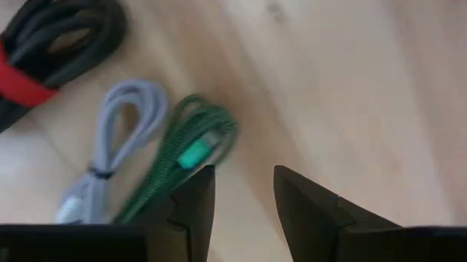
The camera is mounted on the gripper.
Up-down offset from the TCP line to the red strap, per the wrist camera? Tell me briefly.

Go 3.5 centimetres up.

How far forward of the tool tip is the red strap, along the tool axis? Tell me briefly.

Roughly 2.5 centimetres ahead of the tips.

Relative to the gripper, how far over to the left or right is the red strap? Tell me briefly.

11.1 centimetres to the left, more or less.

